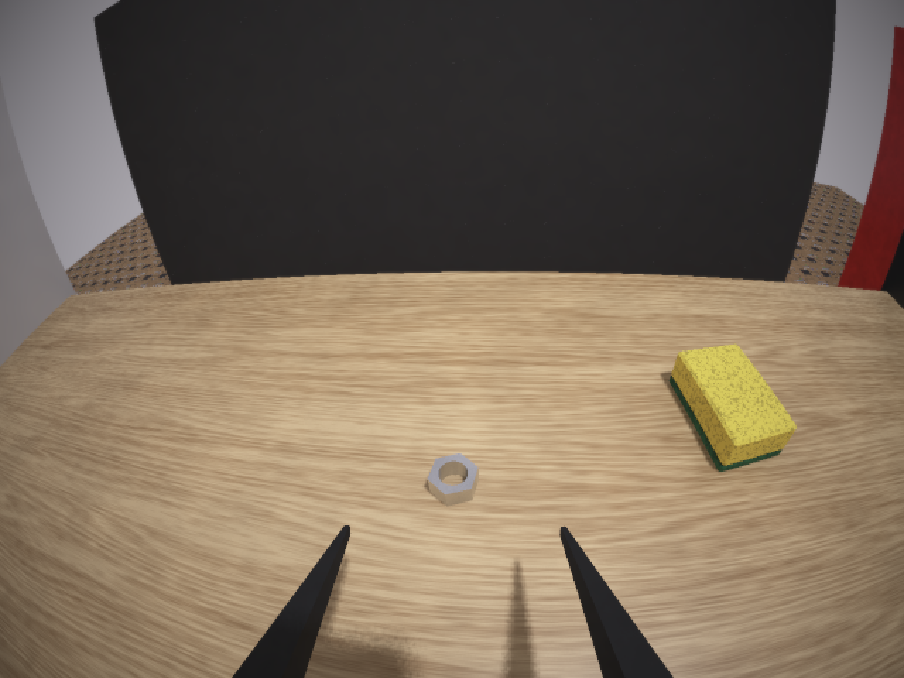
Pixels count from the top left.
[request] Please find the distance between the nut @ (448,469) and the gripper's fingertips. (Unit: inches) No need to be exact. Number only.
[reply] 3
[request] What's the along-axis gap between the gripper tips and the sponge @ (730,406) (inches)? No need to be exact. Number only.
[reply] 3
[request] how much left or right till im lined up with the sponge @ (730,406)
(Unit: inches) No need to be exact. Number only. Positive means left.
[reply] -7
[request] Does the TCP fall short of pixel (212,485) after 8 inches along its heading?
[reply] no
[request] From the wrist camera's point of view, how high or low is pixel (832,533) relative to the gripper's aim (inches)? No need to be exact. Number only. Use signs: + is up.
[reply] -2
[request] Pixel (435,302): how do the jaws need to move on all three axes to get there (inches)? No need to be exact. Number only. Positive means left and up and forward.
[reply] (1, 3, 10)
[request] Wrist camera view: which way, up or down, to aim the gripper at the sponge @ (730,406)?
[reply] up
